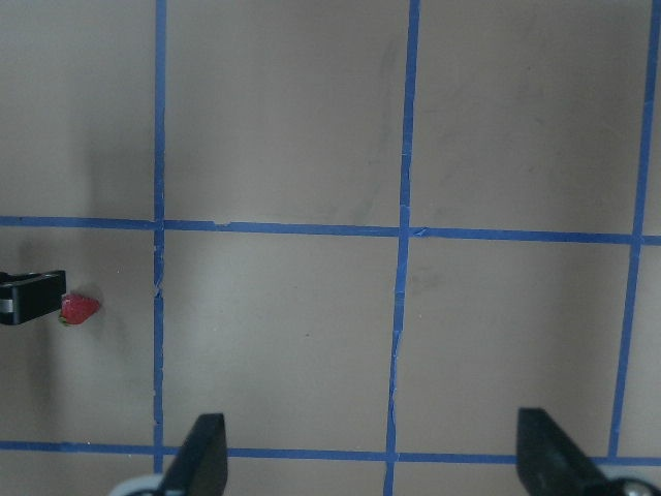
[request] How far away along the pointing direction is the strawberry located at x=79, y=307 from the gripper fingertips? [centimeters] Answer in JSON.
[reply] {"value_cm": 29.8}
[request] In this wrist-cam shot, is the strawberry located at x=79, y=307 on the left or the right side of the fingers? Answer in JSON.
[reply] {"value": "left"}
